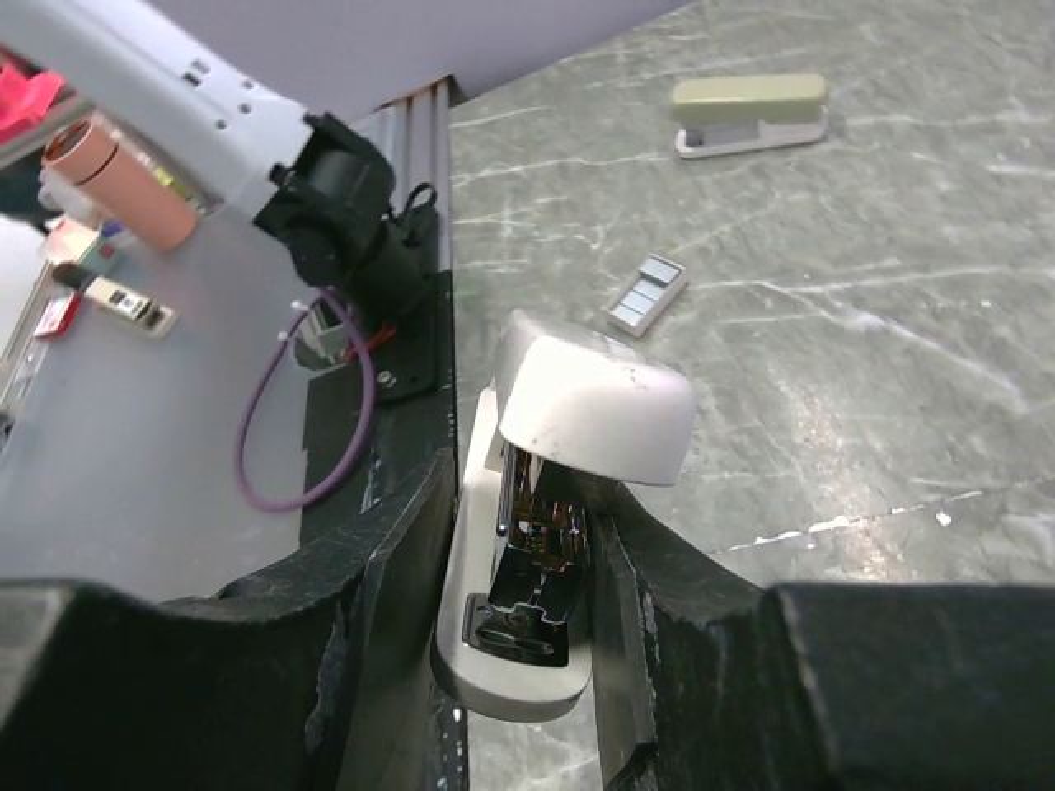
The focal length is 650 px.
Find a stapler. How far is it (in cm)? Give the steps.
Pixel: (722, 114)
Opposite edges: (676, 120), (825, 108)
Size in the image = √((825 - 676)² + (120 - 108)²) = 149 px
True size ≈ 10.0 cm
Depth = focal length × true size / size in the image = 650 × 10.0 / 149 = 43.6 cm
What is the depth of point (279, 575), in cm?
8.0
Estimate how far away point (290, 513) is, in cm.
45.7
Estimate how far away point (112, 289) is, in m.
0.634
